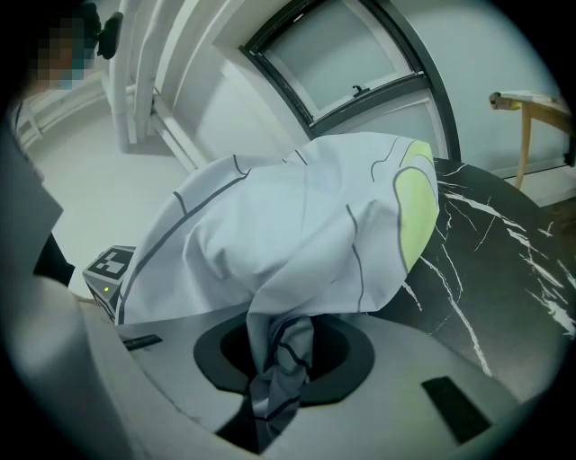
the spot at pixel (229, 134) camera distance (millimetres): 822
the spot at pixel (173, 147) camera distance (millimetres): 846
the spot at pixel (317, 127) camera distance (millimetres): 815
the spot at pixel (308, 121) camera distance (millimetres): 808
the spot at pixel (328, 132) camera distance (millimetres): 843
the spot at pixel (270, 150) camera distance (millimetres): 807
